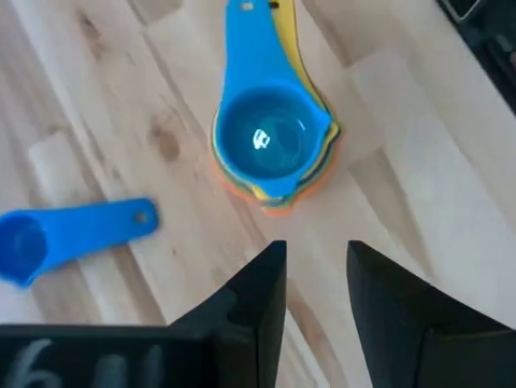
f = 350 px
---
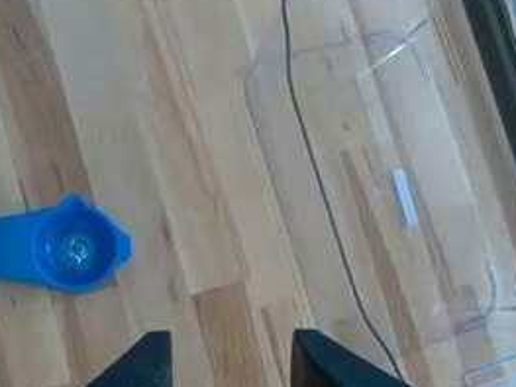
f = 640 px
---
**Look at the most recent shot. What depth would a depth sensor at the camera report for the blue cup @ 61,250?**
About 38.3 cm.

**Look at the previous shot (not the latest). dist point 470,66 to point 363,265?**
approx 25.9 cm

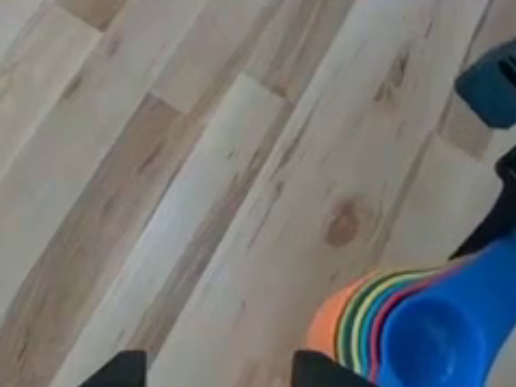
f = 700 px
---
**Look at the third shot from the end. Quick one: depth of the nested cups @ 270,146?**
Approximately 22.4 cm.

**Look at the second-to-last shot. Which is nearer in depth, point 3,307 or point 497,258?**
Looks like point 3,307.

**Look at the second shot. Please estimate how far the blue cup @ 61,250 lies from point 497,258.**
~31.9 cm

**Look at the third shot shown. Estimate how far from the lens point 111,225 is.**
41.4 cm or so.

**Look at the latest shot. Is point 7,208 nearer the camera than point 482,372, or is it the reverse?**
Pretty sure it's point 482,372.

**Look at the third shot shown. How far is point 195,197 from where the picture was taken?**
Maybe 43.9 cm.

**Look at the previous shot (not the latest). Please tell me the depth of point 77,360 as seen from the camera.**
It's roughly 38.5 cm from the lens.

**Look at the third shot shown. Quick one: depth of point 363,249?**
I'd say 46.6 cm.

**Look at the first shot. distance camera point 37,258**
Estimated at 28.2 cm.

